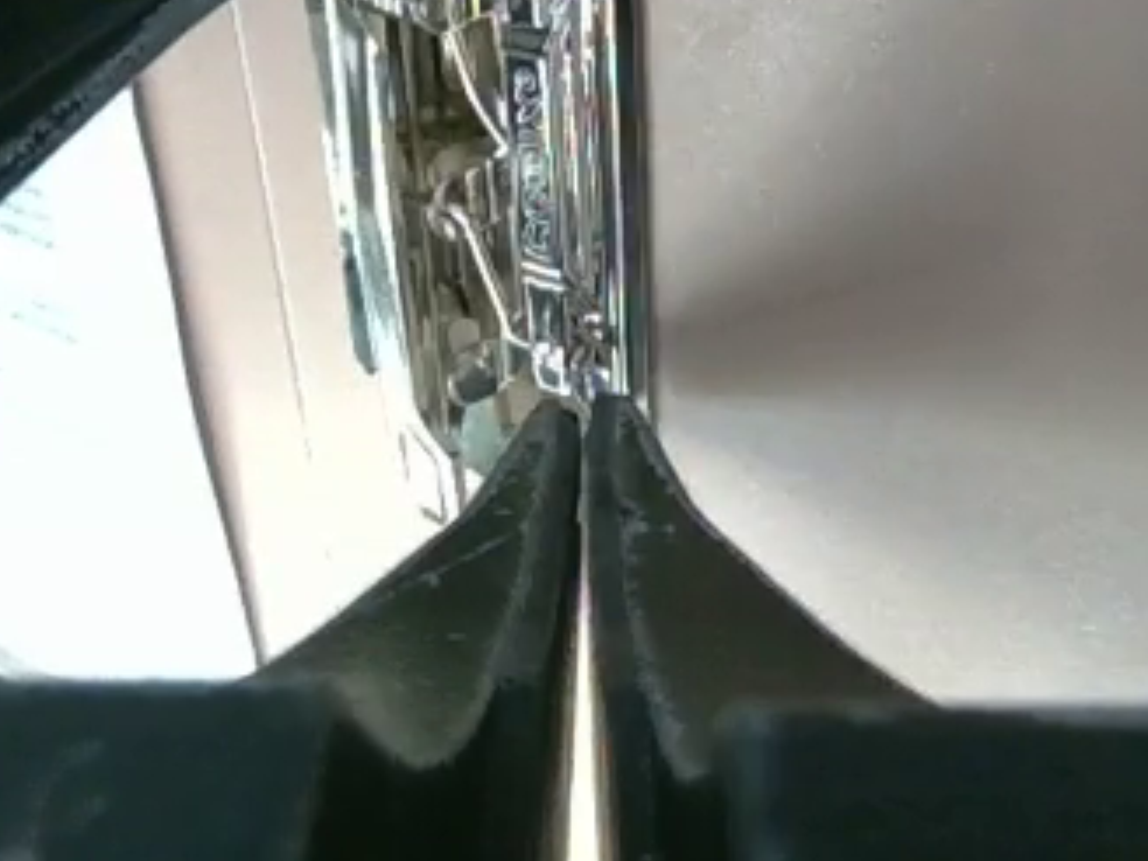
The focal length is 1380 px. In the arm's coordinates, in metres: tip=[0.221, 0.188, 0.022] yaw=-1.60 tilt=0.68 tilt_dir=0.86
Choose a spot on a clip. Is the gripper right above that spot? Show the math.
Clip: pixel (533, 19)
Spot straight below the gripper: (621, 392)
Error right in the image ≈ -0.007 m
Error up in the image ≈ 0.044 m
Image right, in the arm's axes = (cos(yaw), sin(yaw)) = (cos(-1.60), sin(-1.60)) = (-0.029, -1.000)
Image up, in the arm's axes = (-sin(yaw), cos(yaw)) = (1.000, -0.029)
Move = error right * image right + error up * image up = -0.007 * (-0.029, -1.000) + 0.044 * (1.000, -0.029) = (0.044, 0.006) m
Target = tip + move = (0.221, 0.188) + (0.044, 0.006) = (0.265, 0.194) m
Distance to move = sqrt(0.044^2 + 0.006^2) = 0.044 m
Lined up (within 0.02 m)? 0.044 >= 0.02, so no
